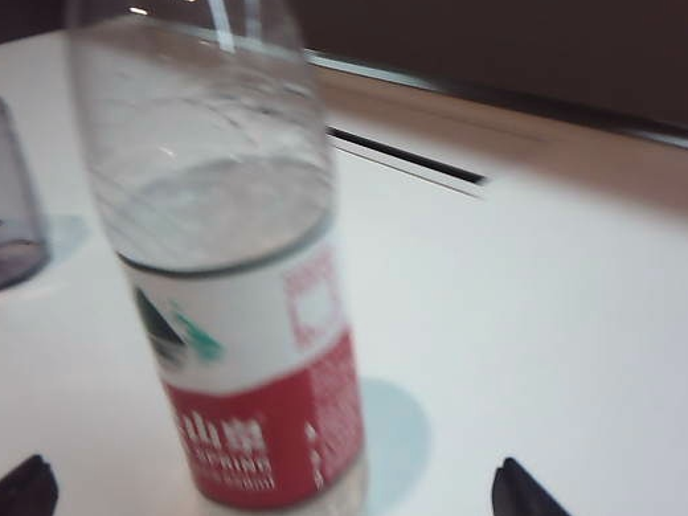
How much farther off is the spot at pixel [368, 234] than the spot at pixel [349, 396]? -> 19.9 centimetres
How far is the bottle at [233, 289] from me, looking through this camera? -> 14.7 centimetres
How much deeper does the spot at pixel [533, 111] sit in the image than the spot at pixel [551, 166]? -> 8.4 centimetres
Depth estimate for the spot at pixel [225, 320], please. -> 15.2 centimetres
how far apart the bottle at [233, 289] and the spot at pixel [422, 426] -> 14.5 centimetres
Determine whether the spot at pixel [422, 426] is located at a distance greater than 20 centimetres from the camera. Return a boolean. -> True
